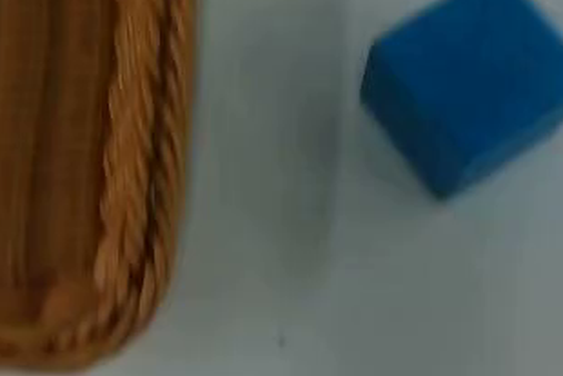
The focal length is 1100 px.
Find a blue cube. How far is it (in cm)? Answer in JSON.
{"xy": [478, 80], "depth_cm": 34.0}
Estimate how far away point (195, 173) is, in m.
0.384
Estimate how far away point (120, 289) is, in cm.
30.8
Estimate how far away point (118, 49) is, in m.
0.380
